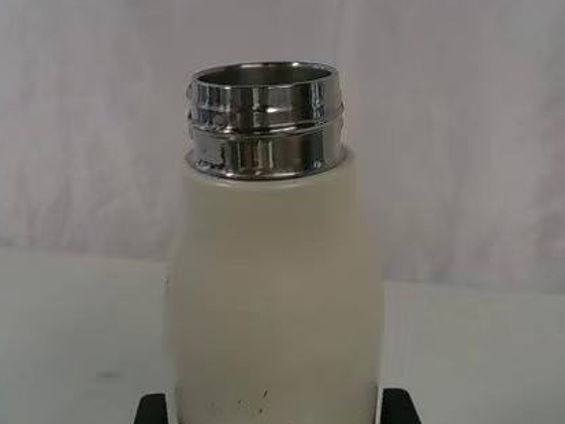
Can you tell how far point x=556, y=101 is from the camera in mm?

456

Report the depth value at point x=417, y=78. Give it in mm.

466

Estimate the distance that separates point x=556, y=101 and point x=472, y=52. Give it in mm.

80

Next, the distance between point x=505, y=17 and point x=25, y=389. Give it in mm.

453

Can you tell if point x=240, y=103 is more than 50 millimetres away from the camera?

yes

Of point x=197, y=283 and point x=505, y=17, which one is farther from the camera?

point x=505, y=17

